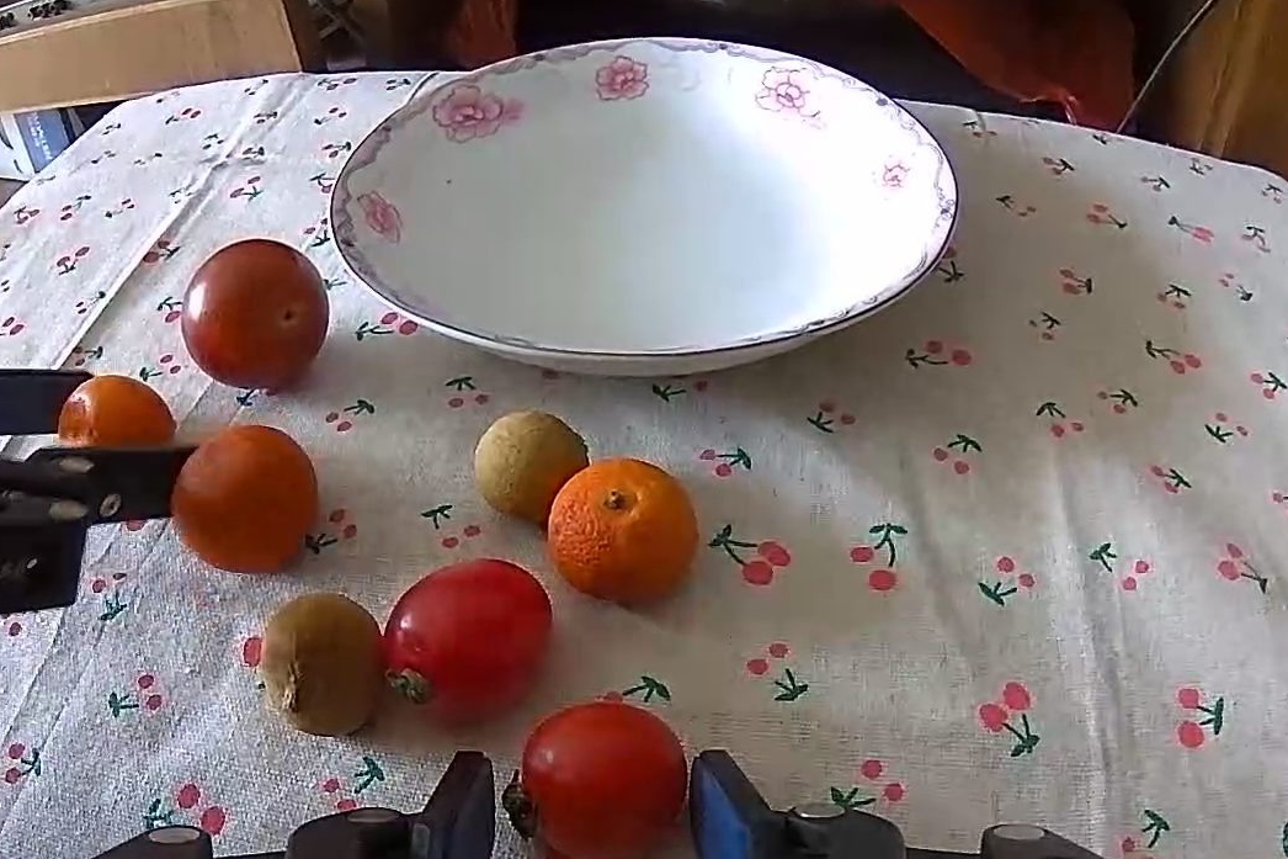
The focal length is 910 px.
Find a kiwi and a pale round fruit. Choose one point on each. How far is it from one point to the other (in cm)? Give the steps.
Kiwi: pixel (320, 659), depth ≈ 17.0 cm
Pale round fruit: pixel (532, 466), depth ≈ 20.1 cm
Offset across the image ≈ 5.6 cm
Depth offset = 20.1 - 17.0 = 3.1 cm
Total distance = sqrt(offset across the image^2 + depth offset^2) = sqrt(5.6^2 + 3.1^2) = 6.4 cm
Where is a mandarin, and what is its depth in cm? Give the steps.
Position in the image: (623, 526)
Edges: (551, 504), (693, 556)
Size in pixels = sqrt((693 - 551)^2 + (556 - 504)^2) = 151 px
Real size ≈ 3.1 cm
Distance = focal length * real size / size in pixels = 910 * 3.1 / 151 = 18.7 cm
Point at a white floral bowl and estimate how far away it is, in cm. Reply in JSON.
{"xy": [642, 217], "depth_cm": 27.4}
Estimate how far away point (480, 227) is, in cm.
27.4
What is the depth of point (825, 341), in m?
0.242
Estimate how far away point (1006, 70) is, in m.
0.357
